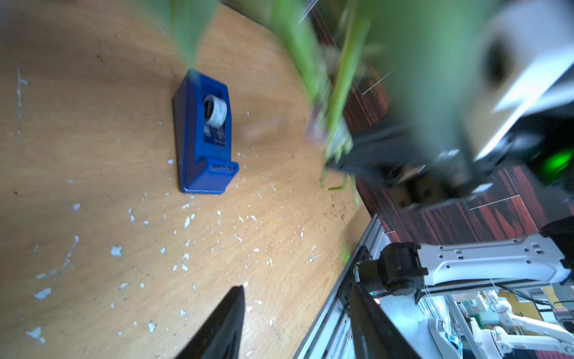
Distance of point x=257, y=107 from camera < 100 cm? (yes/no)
yes
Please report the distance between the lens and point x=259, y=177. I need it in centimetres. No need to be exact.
It's roughly 39 cm from the lens.
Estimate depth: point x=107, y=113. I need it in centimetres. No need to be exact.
24 cm, roughly.
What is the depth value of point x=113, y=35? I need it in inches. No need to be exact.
11 in, roughly.
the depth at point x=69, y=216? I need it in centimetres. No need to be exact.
About 19 cm.
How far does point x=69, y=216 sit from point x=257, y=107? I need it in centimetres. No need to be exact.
Around 37 cm, point to point.
